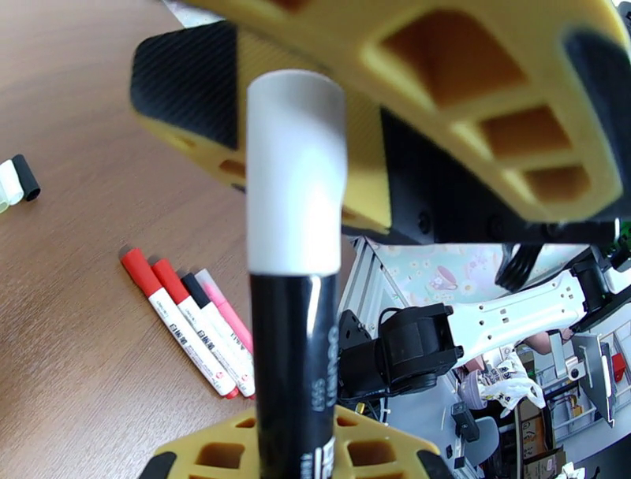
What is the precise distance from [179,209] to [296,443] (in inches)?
11.49

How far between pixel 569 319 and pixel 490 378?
0.534m

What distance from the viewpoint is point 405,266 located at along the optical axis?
640 mm

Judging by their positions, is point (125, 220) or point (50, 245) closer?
point (50, 245)

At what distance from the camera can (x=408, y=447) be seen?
6.3cm

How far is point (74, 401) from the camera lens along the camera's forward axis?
158 millimetres

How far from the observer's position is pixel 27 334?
150mm

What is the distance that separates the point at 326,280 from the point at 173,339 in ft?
0.756

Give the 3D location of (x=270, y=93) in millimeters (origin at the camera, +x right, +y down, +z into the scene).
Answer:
(-4, -23, 45)

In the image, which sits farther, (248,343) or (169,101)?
(248,343)

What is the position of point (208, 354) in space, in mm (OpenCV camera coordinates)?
(-72, 82, 246)

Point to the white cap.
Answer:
(296, 174)

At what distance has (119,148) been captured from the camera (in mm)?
274

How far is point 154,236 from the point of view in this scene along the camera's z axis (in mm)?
271

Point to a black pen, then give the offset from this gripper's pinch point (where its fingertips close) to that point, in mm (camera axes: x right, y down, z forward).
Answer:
(292, 354), offset (-4, -32, -41)

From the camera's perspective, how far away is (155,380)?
0.215m

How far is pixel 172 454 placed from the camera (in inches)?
2.40

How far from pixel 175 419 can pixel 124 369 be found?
5.3cm

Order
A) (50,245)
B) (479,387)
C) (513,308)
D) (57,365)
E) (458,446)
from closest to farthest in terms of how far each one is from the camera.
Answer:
(57,365) → (50,245) → (513,308) → (458,446) → (479,387)
